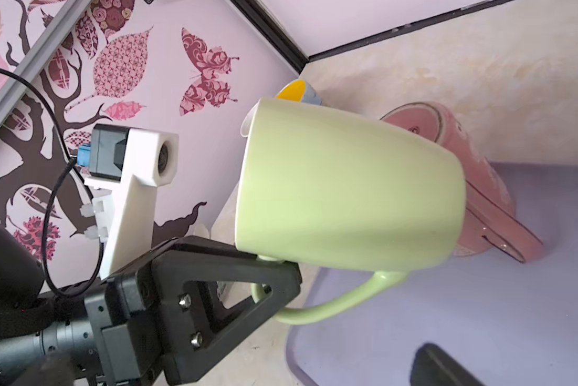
If a ripple spread out evenly in all directions from the camera, which object would it pass second, the green mug seen at (351, 194) or the pink mug seen at (491, 229)?
Options: the green mug | the pink mug
-> the pink mug
If the image were rotated 180 degrees, which side would the pink mug seen at (491, 229) be on, left or right?
Options: left | right
-> left
Tapping the pink mug seen at (491, 229) on its right side as the camera sees it: will that move the pink mug seen at (491, 229) away from the green mug seen at (351, 194)?
Options: no | yes
-> no
Which direction, right or left, do you sweep the green mug seen at (351, 194) to get it closer to the gripper, as the camera sees it?
Options: right | left
-> left
